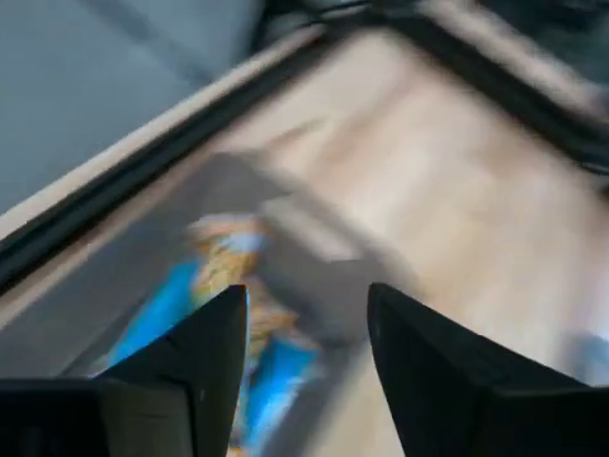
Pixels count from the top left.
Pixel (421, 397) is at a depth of 7.8 centimetres.
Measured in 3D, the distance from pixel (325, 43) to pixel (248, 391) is 37.0 centimetres.
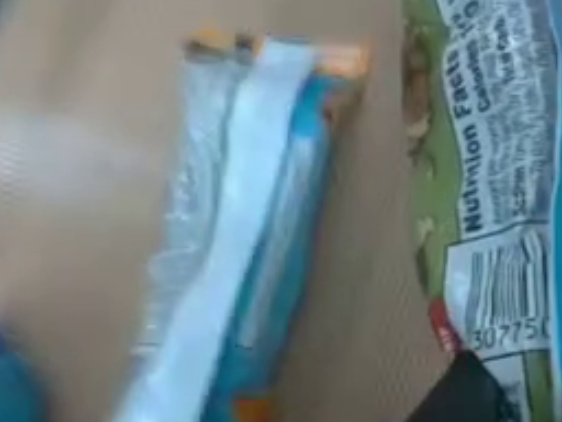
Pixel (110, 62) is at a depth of 20.0 centimetres.
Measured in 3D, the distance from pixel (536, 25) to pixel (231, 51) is 9.3 centimetres.
